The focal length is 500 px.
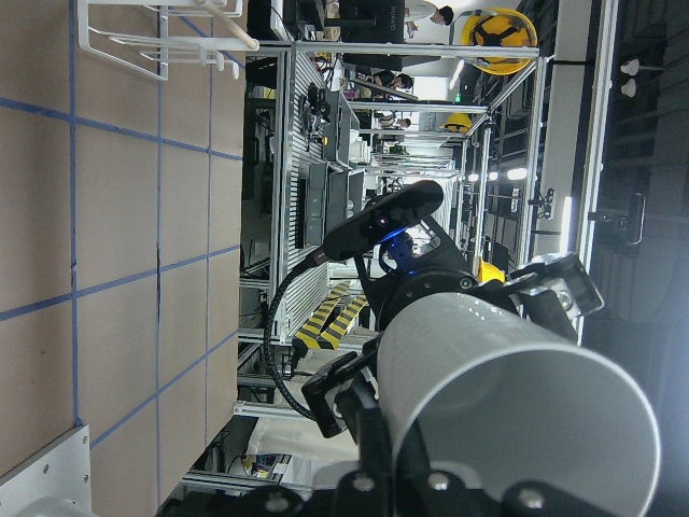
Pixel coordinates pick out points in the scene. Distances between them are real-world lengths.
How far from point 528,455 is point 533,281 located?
0.083 meters

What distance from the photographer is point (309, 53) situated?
2036 millimetres

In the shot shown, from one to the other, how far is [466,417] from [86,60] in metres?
0.706

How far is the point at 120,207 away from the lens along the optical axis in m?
0.791

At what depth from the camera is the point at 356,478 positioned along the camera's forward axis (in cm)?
11.4

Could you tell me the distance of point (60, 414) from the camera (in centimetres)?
68.4

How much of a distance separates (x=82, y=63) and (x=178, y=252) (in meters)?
0.420

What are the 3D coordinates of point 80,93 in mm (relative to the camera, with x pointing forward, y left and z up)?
(676, 363, 227)

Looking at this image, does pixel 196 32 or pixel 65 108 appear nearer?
pixel 65 108

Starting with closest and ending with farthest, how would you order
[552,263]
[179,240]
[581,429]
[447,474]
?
[447,474] < [581,429] < [552,263] < [179,240]

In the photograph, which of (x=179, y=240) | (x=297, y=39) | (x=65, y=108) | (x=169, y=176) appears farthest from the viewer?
(x=297, y=39)

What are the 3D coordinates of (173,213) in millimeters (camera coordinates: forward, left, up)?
(981, 341, 92)

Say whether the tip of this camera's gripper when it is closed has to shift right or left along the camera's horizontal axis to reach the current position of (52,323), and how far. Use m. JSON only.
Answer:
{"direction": "left", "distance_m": 0.399}

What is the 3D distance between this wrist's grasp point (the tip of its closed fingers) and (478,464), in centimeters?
6.6

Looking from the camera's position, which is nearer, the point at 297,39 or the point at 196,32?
the point at 196,32

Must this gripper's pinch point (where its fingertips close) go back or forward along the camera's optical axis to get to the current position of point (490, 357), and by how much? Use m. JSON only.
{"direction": "back", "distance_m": 0.024}

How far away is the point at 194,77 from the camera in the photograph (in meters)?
1.025

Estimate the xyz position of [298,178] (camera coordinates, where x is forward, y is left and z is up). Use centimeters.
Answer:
(207.9, 20.4, 34.2)

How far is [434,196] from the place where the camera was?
0.321 metres

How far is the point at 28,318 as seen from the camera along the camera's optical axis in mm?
611

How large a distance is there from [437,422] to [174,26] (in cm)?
91.9

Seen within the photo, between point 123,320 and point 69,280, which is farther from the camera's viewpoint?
point 123,320

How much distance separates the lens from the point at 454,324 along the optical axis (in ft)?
0.552

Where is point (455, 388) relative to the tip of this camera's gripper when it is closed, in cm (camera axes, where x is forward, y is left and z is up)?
(7.1, -3.8, -0.2)

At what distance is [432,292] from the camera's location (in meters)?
0.300

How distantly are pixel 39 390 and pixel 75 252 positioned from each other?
0.612 ft

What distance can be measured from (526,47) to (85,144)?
5.254ft
